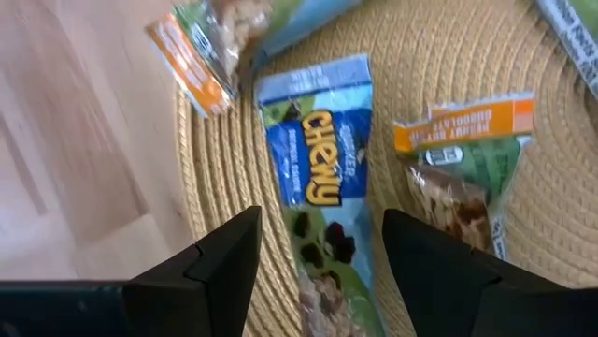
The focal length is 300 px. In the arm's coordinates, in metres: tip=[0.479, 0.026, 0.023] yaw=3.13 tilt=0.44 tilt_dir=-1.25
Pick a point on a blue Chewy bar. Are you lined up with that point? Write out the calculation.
Blue Chewy bar: at (313, 160)
Going straight down, the gripper lands at: (329, 223)
Error right in the picture ≈ -0.004 m
Error up in the picture ≈ 0.022 m
Picture right, in the arm's axes = (cos(yaw), sin(yaw)) = (cos(3.13), sin(3.13)) = (-1.000, 0.012)
Picture up, in the arm's axes = (-sin(yaw), cos(yaw)) = (-0.012, -1.000)
Move = error right · picture right + error up · picture up = -0.004 · (-1.000, 0.012) + 0.022 · (-0.012, -1.000) = (0.004, -0.022) m
Target = tip + move = (0.479, 0.026) + (0.004, -0.022) = (0.483, 0.004) m
Length of the move = √(0.004² + (-0.022)²) = 0.022 m
Lined up (within 0.02 m)? 0.022 ≥ 0.02, so no
